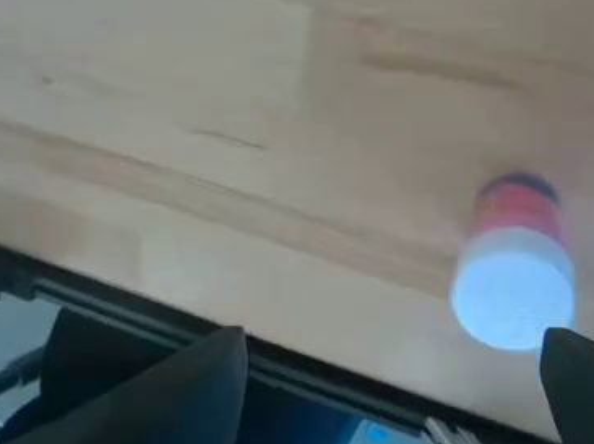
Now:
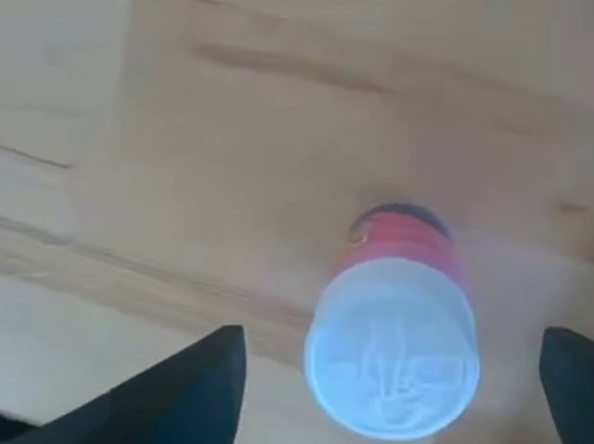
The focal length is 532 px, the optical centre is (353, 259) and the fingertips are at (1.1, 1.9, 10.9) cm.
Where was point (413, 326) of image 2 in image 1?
[526, 278]
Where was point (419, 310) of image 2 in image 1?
[531, 267]
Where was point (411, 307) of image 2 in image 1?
[525, 264]
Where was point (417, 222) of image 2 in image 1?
[535, 194]
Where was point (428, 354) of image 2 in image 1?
[537, 297]
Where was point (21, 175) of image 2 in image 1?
[231, 154]
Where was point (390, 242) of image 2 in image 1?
[512, 213]
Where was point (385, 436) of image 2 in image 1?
[507, 347]
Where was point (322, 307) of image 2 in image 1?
[461, 259]
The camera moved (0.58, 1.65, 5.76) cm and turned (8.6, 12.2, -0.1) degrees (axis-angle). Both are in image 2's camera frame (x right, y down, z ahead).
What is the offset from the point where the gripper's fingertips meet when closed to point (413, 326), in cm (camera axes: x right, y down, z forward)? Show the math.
Same point in image 1: (526, 278)
Lens distortion: small
Corrected for the turn = (526, 278) rotated by (-8.6, -12.2, 0.1) degrees = (409, 357)
Shift in y = 357 - 326 = 31 px
Pixels from centre = 357 - 259 = 98 px
Depth = (focal length * move down - pixels from centre * move ahead) / shift = (532 * 1.65 - 98 * 5.76) / 31 = (877.8 - 564.48) / 31 = 313.32 / 31 = 10.1 cm
Right of the camera = (x - centre x) * depth / focal length = (413 - 353) * 10.1 / 532 = 1.1 cm
Down from the camera = (y - centre y) * depth / focal length = (326 - 259) * 10.1 / 532 = 1.3 cm
Offset = (right, down, depth) - fingertips = (1.1, 1.3, 10.1) - (1.1, 1.9, 10.9) = (0.0, -0.6, -0.8) cm
Would the fingertips close on that exact spot? yes
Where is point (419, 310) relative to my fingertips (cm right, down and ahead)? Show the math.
Same point in image 1: (531, 267)
Lens distortion: small
Corrected for the turn = (531, 267) rotated by (-8.6, -12.2, 0.1) degrees = (413, 346)
Shift in y = 346 - 310 = 36 px
Pixels from centre = 346 - 259 = 87 px
Depth = (focal length * move down - pixels from centre * move ahead) / shift = (532 * 1.65 - 87 * 5.76) / 36 = (877.8 - 501.12) / 36 = 376.68 / 36 = 10.5 cm
Right of the camera = (x - centre x) * depth / focal length = (419 - 353) * 10.5 / 532 = 1.3 cm
Down from the camera = (y - centre y) * depth / focal length = (310 - 259) * 10.5 / 532 = 1.0 cm
Offset = (right, down, depth) - fingertips = (1.3, 1.0, 10.5) - (1.1, 1.9, 10.9) = (0.2, -0.9, -0.4) cm
Would the fingertips close on that exact spot? yes
